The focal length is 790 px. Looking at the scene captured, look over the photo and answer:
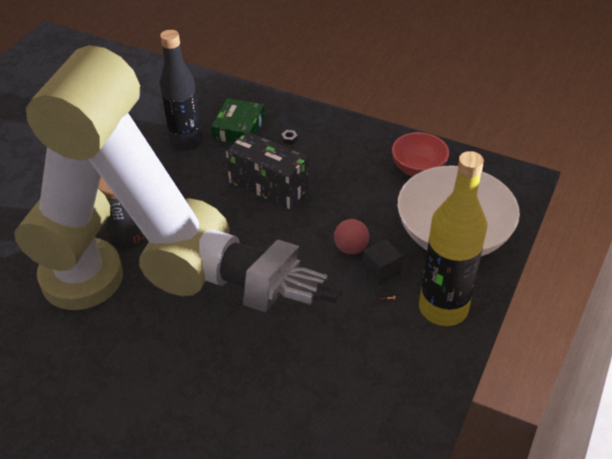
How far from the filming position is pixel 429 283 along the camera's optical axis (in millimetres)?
1148

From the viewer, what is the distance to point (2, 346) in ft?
3.855

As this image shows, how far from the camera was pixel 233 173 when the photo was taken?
138.8cm

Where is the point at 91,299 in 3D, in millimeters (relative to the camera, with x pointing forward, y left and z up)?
(1208, 327, -106)

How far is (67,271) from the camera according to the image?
1191 mm

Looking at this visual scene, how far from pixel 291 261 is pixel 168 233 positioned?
17.8 centimetres

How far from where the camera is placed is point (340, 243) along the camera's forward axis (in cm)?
126.3

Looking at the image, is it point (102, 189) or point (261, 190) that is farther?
point (261, 190)

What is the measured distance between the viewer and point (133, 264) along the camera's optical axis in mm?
1283

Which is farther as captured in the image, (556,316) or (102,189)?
(556,316)

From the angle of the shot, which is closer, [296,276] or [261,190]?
[296,276]

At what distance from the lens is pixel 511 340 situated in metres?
2.176

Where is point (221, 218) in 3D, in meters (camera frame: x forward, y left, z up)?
(1.156, 0.124, 0.016)

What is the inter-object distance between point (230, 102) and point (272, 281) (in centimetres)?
55.9

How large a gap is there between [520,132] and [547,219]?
0.429 meters

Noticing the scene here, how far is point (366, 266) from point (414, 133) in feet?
1.025

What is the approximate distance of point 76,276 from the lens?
47.25 inches
